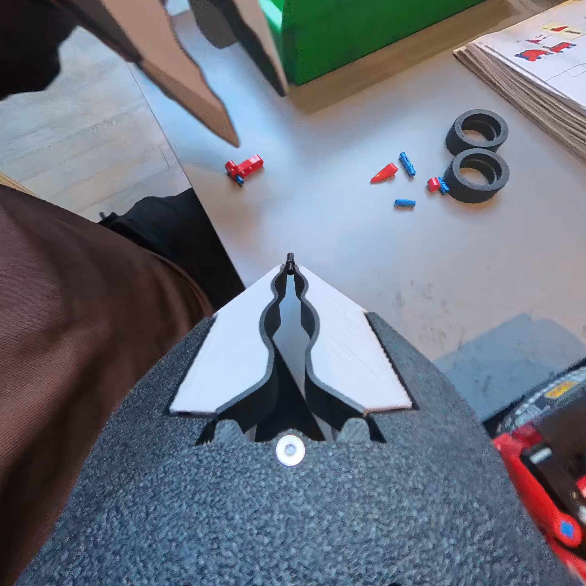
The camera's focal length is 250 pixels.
Q: Please tell me the depth of the spot at pixel <47, 263> as seen from the camera.
A. 4.7 centimetres
B. 8.4 centimetres
C. 27.0 centimetres
D. 15.0 centimetres
A: D.
Q: Judging from the image, how far is the spot at pixel <99, 350> from the spot at pixel <418, 297>?
A. 21.2 centimetres
B. 30.8 centimetres
A: A.
Q: Range to the spot at pixel <92, 5>?
A. 5.6 centimetres
B. 11.5 centimetres
A: B.
Q: Does the camera see the spot at pixel <533, 141> at a greater distance than the spot at pixel <418, 297>?
A. Yes
B. No
A: A.
Q: How far is the spot at pixel <99, 350> from where the picture was taken?
A. 8.0 centimetres
B. 14.8 centimetres
A: B.
